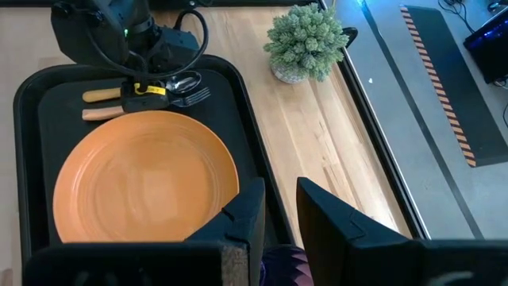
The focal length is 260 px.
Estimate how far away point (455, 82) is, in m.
2.08
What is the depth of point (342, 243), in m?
0.06
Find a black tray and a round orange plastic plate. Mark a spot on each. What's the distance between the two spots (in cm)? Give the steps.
Black tray: pixel (50, 126), depth ~ 39.3 cm
Round orange plastic plate: pixel (147, 182), depth ~ 40.0 cm
Offset across the image ~ 17.1 cm
Depth offset = 40.0 - 39.3 = 0.7 cm
Distance = sqrt(offset across the image**2 + depth offset**2) = sqrt(17.1**2 + 0.7**2) = 17.1 cm
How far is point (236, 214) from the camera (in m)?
0.07
